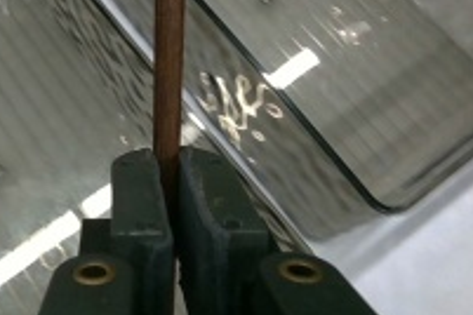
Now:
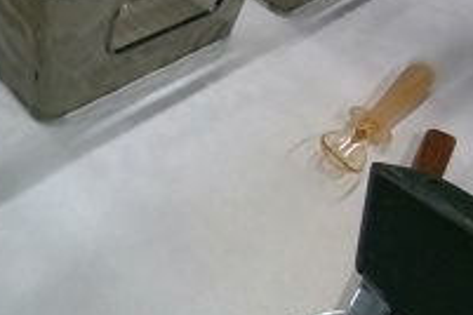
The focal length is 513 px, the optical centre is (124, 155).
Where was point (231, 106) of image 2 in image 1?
out of view
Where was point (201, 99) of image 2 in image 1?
[472, 200]
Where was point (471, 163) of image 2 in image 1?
out of view
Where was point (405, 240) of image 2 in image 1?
on the gripper
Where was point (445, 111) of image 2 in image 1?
out of view
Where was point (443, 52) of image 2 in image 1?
out of view
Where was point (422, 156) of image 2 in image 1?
out of view
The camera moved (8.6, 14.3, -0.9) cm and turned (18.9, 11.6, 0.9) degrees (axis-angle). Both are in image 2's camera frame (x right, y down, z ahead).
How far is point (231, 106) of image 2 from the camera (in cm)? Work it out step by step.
Same point in image 1: out of view, so can't triangulate
Estimated depth ≈ 28.7 cm
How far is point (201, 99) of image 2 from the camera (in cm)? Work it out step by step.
Same point in image 1: (472, 200)
Lens distortion: small
Without the rotation = (472, 200) rotated by (-18.9, -11.6, -0.9) degrees = (359, 363)
Shift in y = 363 − 99 = 264 px
Pixels from centre = 363 − 155 = 208 px
Depth = (focal length × move down − pixels from centre × move ahead) ÷ shift = (513 × 14.3 − 208 × (-0.9)) ÷ 264 = (7335.9 − (-187.2)) ÷ 264 = 7523.1 ÷ 264 = 28.5 cm
